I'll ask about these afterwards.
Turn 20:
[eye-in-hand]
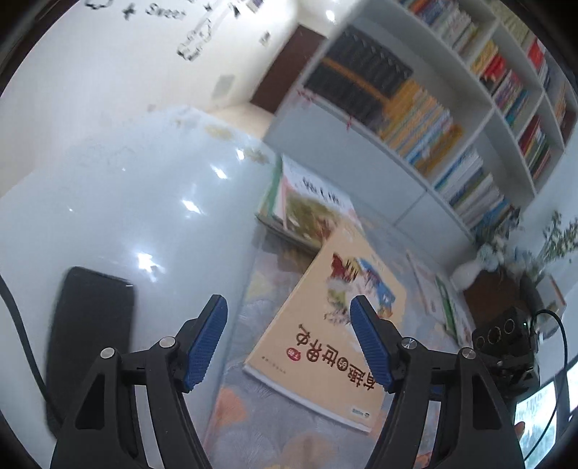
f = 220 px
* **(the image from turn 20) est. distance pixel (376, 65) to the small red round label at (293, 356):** 0.627 meters.
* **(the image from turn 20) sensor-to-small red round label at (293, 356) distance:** 0.183 meters.
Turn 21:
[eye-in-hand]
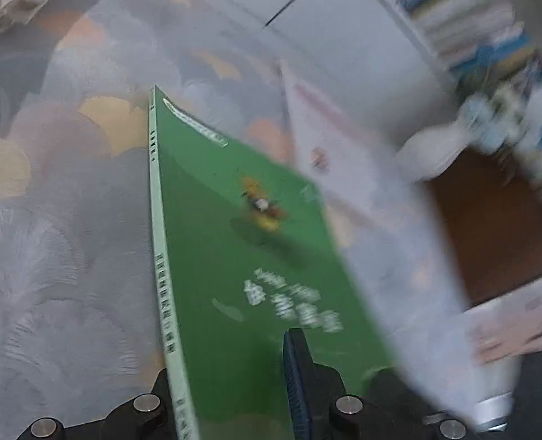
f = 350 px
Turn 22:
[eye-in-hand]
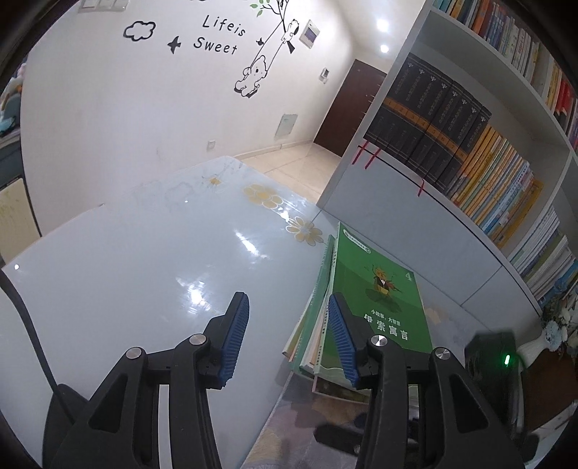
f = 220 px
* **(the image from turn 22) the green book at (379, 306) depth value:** 0.231 meters.
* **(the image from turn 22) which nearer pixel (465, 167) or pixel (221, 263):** Pixel (221, 263).
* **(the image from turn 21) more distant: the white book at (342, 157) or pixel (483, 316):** Pixel (483, 316).
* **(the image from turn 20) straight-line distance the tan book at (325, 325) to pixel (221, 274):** 0.119 meters.
